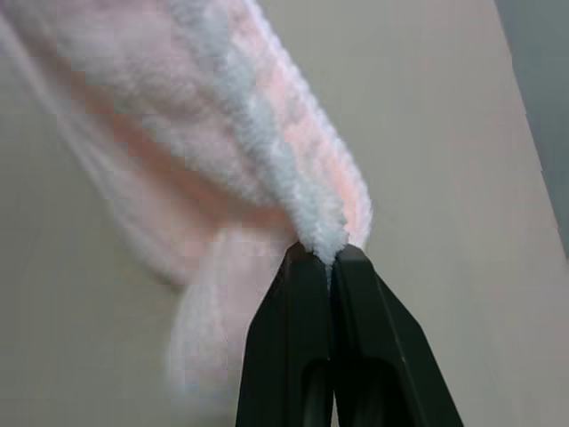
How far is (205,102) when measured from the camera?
8.8cm

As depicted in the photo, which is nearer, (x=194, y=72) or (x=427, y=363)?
(x=427, y=363)

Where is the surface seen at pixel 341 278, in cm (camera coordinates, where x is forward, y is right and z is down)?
(7.3, 1.3, 1.4)

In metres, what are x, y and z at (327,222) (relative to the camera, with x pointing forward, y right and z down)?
(0.083, 0.011, 0.002)

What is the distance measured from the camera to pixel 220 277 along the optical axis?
0.364 feet

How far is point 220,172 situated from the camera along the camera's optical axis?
0.303 ft

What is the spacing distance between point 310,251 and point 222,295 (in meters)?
0.042

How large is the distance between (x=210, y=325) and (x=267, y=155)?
60mm

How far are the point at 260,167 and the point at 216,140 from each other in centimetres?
1.5

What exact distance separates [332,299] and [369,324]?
13 mm

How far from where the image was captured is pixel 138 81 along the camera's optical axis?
8.9cm

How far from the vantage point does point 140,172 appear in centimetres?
11.4

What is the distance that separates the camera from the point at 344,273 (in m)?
0.074

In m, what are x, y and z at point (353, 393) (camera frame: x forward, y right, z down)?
(0.063, 0.013, 0.033)

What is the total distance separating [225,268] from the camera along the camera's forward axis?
0.110 m

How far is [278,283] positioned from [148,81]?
60 mm

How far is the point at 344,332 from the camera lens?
6.5 centimetres

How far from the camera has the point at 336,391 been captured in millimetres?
67

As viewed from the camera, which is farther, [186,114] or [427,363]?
[186,114]

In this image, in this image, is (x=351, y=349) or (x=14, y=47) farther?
(x=14, y=47)
